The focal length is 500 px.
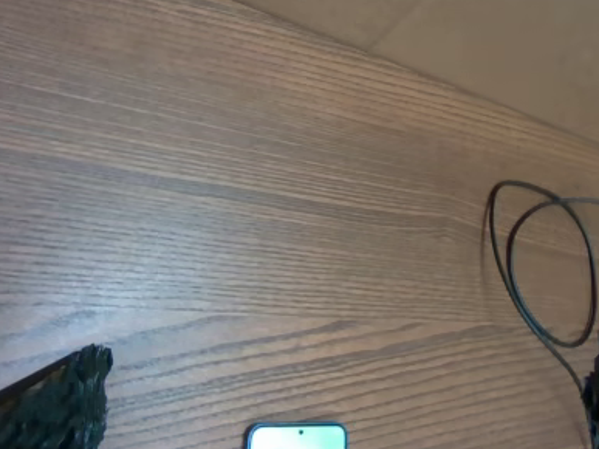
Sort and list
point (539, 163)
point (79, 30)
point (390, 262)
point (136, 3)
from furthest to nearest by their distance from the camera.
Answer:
point (539, 163)
point (390, 262)
point (136, 3)
point (79, 30)

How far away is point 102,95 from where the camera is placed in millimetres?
348

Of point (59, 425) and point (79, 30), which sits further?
point (79, 30)

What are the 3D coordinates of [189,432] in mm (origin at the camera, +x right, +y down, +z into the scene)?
(-67, 128, 325)

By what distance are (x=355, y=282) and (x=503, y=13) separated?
0.273m

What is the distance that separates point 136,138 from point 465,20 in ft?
0.984

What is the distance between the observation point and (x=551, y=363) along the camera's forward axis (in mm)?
506

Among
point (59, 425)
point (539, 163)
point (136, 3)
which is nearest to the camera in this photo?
point (59, 425)

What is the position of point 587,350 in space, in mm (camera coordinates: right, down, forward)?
(326, 144, 539)

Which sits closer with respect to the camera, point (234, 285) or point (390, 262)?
point (234, 285)

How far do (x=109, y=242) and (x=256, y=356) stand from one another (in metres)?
0.123

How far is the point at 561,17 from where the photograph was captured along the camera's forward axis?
426 millimetres

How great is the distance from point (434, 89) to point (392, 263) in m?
0.206

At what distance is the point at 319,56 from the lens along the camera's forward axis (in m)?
0.448

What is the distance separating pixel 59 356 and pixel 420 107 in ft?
1.234

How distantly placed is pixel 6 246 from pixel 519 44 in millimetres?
452

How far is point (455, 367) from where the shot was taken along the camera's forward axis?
440 mm

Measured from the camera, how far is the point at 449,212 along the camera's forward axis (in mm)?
484

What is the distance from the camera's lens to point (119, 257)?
0.330 metres

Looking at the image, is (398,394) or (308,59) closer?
(398,394)

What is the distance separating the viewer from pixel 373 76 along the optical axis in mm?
476

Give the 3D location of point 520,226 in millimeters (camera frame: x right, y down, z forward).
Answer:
(246, 3, 534)

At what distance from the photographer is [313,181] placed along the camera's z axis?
1.356 feet
